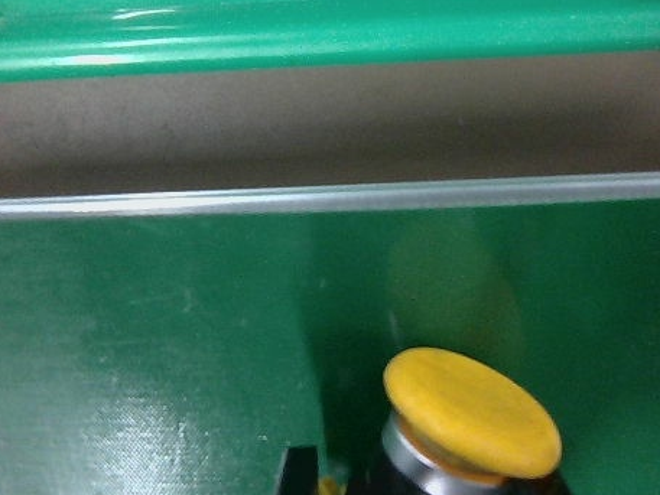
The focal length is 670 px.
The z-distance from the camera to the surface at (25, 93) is two hundred seventeen millimetres.
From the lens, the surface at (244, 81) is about two hundred ten millimetres away.
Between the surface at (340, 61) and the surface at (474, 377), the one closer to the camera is the surface at (474, 377).
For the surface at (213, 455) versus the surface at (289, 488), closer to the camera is the surface at (289, 488).
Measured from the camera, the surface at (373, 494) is one hundred forty millimetres away.
